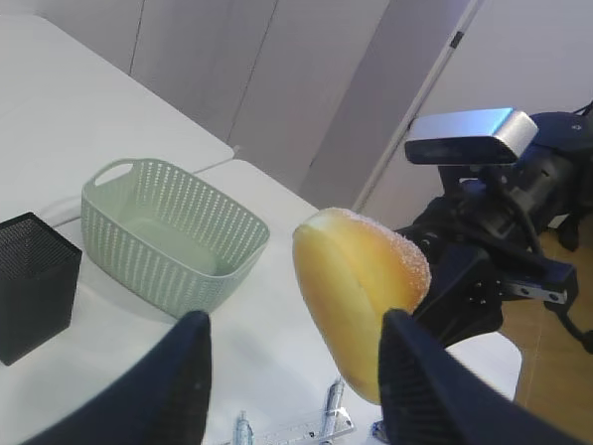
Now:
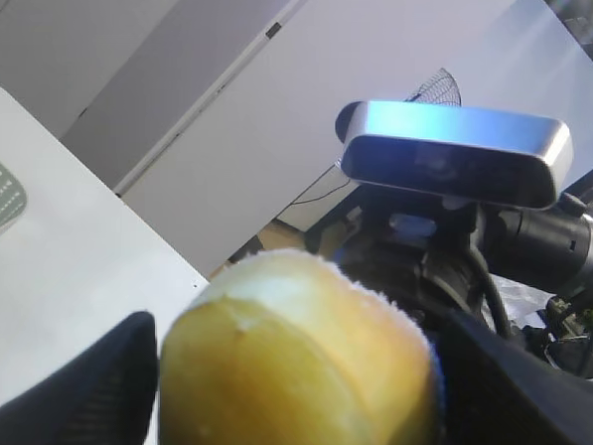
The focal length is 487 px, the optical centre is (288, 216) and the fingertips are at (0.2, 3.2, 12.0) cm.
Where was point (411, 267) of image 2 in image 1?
[450, 210]
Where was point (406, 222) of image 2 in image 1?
[469, 183]
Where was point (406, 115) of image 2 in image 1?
[434, 125]
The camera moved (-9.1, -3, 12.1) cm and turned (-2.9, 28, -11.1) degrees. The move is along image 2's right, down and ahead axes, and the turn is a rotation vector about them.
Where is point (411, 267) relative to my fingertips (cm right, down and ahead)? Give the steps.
Match in image 1: (450, 210)
Lens distortion: small
Corrected for the turn = (450, 210) rotated by (2.9, -28, 11.1) degrees = (208, 193)
Parallax in x = 208 - 411 = -203 px
Pixels from centre = 208 - 288 = -80 px
Depth = (focal length × move right - pixels from centre × move ahead) / parallax = (487 × (-9.1) - (-80) × 12.1) / (-203) = (-4431.7 - (-968)) / (-203) = -3463.7 / (-203) = 17.1 cm
Right of the camera = (x - centre x) × depth / focal length = (411 - 288) × 17.1 / 487 = 4.3 cm
Down from the camera = (y - centre y) × depth / focal length = (267 - 216) × 17.1 / 487 = 1.8 cm
Offset = (right, down, depth) - fingertips = (4.3, 1.8, 17.1) - (0.2, 3.2, 12.0) = (4.1, -1.4, 5.1) cm
Between the fingers? no
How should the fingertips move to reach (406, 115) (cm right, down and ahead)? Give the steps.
Match in image 1: (434, 125)
Lens distortion: small
Corrected for the turn = (434, 125) rotated by (2.9, -28, 11.1) degrees = (209, 108)
Parallax in x = 209 - 406 = -197 px
Pixels from centre = 209 - 288 = -79 px
Depth = (focal length × move right - pixels from centre × move ahead) / parallax = (487 × (-9.1) - (-79) × 12.1) / (-197) = (-4431.7 - (-955.9)) / (-197) = -3475.8 / (-197) = 17.6 cm
Right of the camera = (x - centre x) × depth / focal length = (406 - 288) × 17.6 / 487 = 4.3 cm
Down from the camera = (y - centre y) × depth / focal length = (115 - 216) × 17.6 / 487 = -3.7 cm
Offset = (right, down, depth) - fingertips = (4.3, -3.7, 17.6) - (0.2, 3.2, 12.0) = (4.1, -6.9, 5.6) cm
Between the fingers? no
